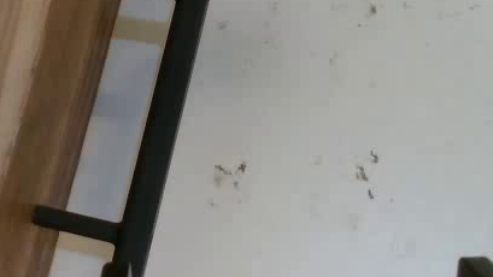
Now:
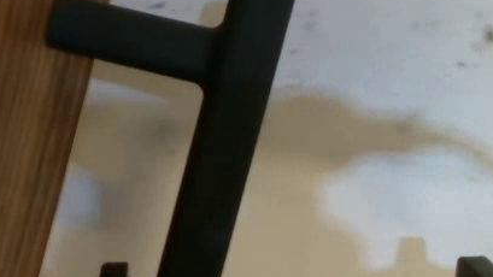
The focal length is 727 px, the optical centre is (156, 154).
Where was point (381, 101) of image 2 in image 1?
[318, 47]
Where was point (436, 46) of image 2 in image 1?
[346, 17]
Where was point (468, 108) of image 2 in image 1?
[366, 48]
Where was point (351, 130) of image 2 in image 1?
[303, 64]
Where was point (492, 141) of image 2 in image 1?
[381, 64]
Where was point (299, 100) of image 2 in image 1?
[272, 49]
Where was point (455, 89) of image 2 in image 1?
[358, 38]
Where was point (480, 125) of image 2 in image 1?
[374, 57]
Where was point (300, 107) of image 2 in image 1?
[273, 53]
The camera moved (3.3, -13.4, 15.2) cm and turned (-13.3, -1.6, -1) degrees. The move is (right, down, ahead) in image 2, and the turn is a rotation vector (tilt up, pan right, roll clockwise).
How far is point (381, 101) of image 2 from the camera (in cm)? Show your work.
Same point in image 1: (318, 47)
Lens distortion: small
With the camera's turn undone = (318, 47) rotated by (13.3, 1.6, 1) degrees = (354, -133)
Shift in y = -133 - 101 = -234 px
Pixels from centre = -133 - 154 = -287 px
Depth = (focal length * move down - pixels from centre * move ahead) / shift = (727 * (-13.4) - (-287) * 15.2) / (-234) = (-9741.8 - (-4362.4)) / (-234) = -5379.4 / (-234) = 23.0 cm
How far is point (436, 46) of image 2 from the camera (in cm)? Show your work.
Same point in image 1: (346, 17)
Lens distortion: small
With the camera's turn undone = (346, 17) rotated by (13.3, 1.6, 1) degrees = (387, -167)
Shift in y = -167 - 46 = -213 px
Pixels from centre = -167 - 154 = -321 px
Depth = (focal length * move down - pixels from centre * move ahead) / shift = (727 * (-13.4) - (-321) * 15.2) / (-213) = (-9741.8 - (-4879.2)) / (-213) = -4862.6 / (-213) = 22.8 cm
